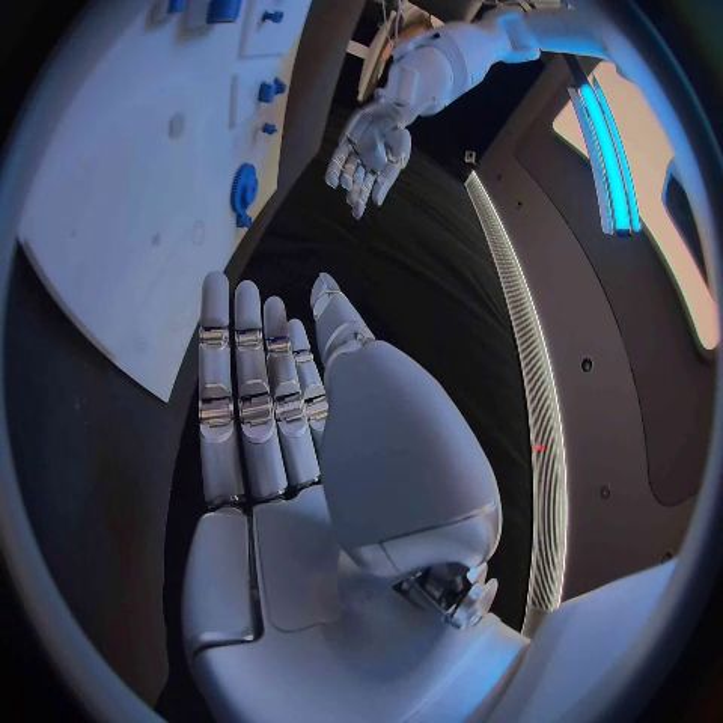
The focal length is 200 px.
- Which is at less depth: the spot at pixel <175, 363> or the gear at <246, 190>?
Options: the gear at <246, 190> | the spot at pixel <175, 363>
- the spot at pixel <175, 363>
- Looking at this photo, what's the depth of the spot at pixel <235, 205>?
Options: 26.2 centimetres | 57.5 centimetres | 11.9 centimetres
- 26.2 centimetres
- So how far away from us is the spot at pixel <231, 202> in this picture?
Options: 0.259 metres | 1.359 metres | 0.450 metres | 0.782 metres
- 0.259 metres
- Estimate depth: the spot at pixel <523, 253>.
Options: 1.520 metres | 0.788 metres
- 1.520 metres
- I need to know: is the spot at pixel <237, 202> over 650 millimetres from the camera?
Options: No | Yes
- No
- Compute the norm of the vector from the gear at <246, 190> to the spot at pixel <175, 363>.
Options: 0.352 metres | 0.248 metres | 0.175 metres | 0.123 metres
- 0.248 metres
